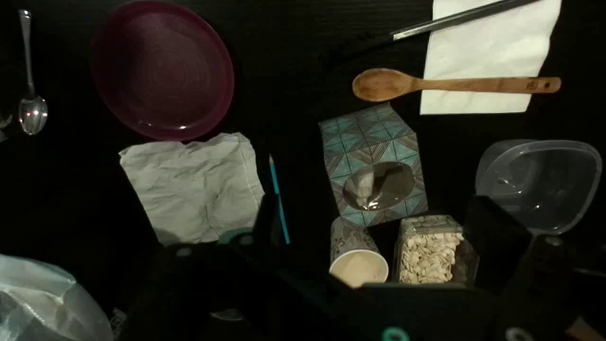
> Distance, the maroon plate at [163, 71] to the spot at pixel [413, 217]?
As the crow flies, the maroon plate at [163, 71] to the spot at pixel [413, 217] is 461 mm.
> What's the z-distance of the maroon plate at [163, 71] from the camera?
Judging by eye, the maroon plate at [163, 71] is 479 mm from the camera.
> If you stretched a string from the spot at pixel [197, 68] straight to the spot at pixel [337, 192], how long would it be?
Straight-line distance, the spot at pixel [197, 68] to the spot at pixel [337, 192]: 257 mm.
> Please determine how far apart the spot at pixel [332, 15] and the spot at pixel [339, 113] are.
The distance separating the spot at pixel [332, 15] and the spot at pixel [339, 113] is roughly 134 mm.
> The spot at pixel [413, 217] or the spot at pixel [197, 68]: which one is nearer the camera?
Of the spot at pixel [413, 217] and the spot at pixel [197, 68], the lower depth value goes to the spot at pixel [197, 68].
